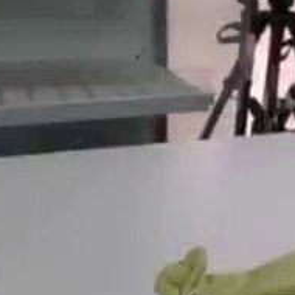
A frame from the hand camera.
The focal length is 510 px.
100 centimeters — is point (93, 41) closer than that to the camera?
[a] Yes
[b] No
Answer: [b]
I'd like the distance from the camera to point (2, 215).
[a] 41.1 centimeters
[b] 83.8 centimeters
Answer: [a]
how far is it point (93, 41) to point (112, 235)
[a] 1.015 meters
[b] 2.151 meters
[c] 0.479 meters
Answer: [a]
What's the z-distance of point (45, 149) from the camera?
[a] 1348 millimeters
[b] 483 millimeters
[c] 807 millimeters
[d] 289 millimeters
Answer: [a]
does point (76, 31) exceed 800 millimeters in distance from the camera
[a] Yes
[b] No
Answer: [a]
